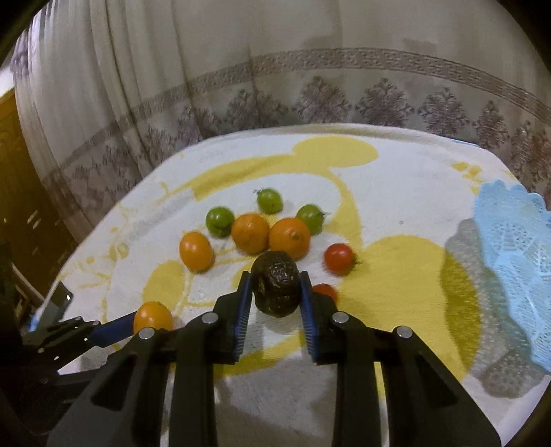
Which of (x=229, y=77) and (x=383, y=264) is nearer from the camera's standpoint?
(x=383, y=264)

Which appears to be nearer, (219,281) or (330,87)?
(219,281)

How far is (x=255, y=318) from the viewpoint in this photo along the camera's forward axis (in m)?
0.162

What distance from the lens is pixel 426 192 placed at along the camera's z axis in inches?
8.54

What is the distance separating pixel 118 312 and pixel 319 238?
241mm

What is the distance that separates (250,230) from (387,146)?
11.74 inches

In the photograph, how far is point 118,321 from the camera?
12.8cm

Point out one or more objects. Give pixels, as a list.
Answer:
- light blue lace-edged basket (517, 258)
- dark wooden cabinet (21, 206)

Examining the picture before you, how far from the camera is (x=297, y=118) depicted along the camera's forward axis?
1.545ft

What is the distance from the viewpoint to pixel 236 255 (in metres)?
0.217

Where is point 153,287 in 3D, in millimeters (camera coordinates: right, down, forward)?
(-132, 69, 199)

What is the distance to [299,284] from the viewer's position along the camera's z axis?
4.28 inches

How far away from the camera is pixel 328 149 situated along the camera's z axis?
0.341 metres

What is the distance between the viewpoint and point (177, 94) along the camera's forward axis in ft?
1.542

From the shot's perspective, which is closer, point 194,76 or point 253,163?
point 253,163

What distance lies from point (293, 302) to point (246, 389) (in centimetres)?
8.5

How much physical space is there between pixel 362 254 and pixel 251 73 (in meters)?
0.476

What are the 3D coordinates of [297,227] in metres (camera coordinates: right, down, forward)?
(0.021, 0.002, 0.187)
